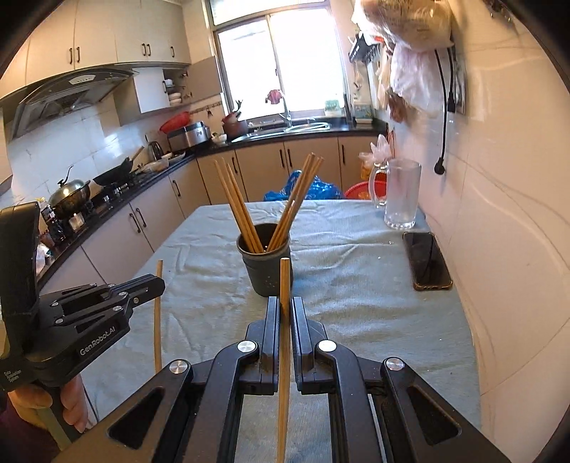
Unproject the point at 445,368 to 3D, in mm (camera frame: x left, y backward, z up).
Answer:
(-221, -198, -165)

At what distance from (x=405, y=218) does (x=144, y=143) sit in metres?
2.086

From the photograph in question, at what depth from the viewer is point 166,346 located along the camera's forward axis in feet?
0.987

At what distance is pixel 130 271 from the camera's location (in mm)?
1013

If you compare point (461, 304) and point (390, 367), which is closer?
point (390, 367)

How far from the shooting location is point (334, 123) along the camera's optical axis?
152.9 centimetres

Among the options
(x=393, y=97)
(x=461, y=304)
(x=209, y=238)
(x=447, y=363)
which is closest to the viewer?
(x=447, y=363)

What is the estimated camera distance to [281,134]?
1397mm

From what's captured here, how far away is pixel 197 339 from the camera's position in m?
0.311

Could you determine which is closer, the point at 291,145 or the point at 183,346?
the point at 183,346

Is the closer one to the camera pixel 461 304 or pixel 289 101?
pixel 461 304

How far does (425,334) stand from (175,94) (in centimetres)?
240.3

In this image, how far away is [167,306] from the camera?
1.234 feet

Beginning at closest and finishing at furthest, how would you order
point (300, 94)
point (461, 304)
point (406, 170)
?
point (461, 304), point (406, 170), point (300, 94)

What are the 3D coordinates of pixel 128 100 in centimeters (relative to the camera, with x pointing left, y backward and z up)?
(117.7, -109.1, 112.0)

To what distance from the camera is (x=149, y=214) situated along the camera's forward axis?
3.767ft

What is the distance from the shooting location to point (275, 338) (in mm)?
86

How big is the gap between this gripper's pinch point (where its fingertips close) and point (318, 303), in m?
0.225

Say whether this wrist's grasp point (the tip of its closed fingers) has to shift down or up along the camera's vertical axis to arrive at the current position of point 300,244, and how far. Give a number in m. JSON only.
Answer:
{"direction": "up", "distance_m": 0.041}

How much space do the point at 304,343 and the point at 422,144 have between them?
902 mm

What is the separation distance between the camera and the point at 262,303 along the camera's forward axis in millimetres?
359

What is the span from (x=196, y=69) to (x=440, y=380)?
99.70 inches

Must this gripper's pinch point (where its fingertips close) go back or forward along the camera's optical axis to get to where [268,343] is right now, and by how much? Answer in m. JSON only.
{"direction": "back", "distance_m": 0.046}

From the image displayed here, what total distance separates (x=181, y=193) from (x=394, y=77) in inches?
57.52

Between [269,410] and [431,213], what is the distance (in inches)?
31.01

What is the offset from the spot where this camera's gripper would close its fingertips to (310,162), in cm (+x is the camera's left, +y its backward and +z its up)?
(-3.4, -12.0, 13.7)

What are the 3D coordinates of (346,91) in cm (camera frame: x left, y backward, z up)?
(-55.6, -147.6, 132.6)
